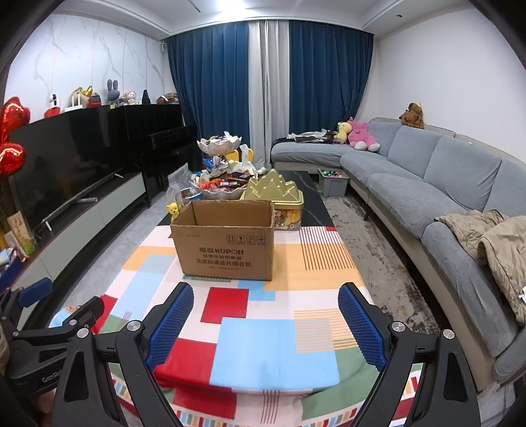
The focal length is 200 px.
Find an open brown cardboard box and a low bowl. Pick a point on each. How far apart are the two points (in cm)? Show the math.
Open brown cardboard box: at (227, 241), depth ≈ 43.2 cm
Low bowl: at (223, 189), depth ≈ 76.8 cm
Gap in the image plane ≈ 19.5 cm
Depth gap = 76.8 - 43.2 = 33.6 cm
Total distance = √(gap in the image plane² + depth gap²) = √(19.5² + 33.6²) = 38.8 cm
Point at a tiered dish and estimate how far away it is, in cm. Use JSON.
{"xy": [218, 144], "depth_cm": 76.5}
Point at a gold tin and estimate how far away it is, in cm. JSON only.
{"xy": [274, 192], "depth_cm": 64.1}
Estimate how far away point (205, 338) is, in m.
0.35
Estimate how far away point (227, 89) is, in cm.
232.4
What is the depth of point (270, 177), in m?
0.64
